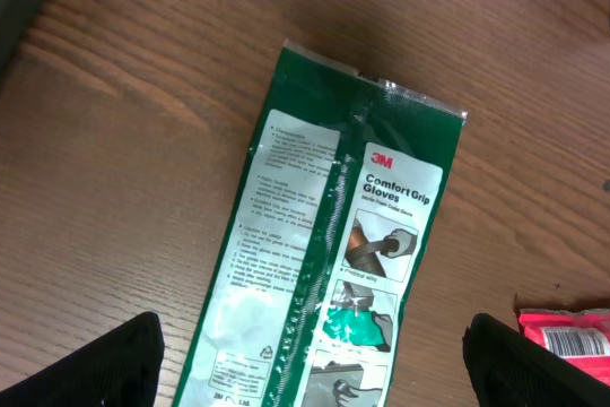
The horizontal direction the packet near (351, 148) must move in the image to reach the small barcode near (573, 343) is right.
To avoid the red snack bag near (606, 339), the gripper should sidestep left.
